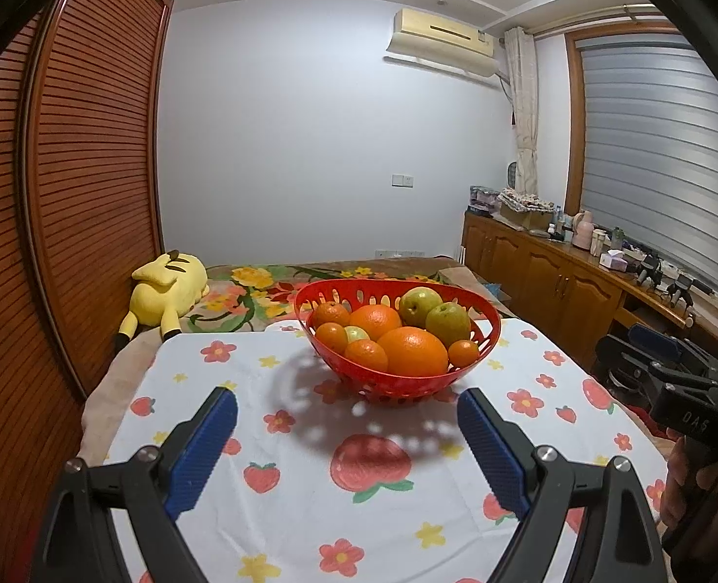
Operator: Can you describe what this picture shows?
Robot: A red basket of oranges and other fruit sits on a patterned white cloth in a room with a yellow plush toy, a wooden cabinet and a wall-mounted air conditioner, with gripper jaws in the foreground.
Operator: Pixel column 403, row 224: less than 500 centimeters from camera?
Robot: yes
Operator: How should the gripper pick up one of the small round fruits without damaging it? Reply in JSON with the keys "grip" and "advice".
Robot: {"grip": "gentle", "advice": "Close the jaws slowly around the middle of the fruit, stop once it is held, and lift it straight up so it clears the rim."}
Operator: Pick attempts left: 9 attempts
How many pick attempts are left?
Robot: 9 attempts
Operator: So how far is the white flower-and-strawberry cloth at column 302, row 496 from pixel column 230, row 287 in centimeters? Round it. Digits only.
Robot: 114
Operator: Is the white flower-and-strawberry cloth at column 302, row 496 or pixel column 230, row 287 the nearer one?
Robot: white flower-and-strawberry cloth at column 302, row 496
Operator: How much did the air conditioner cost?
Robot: Can't tell from the photo.
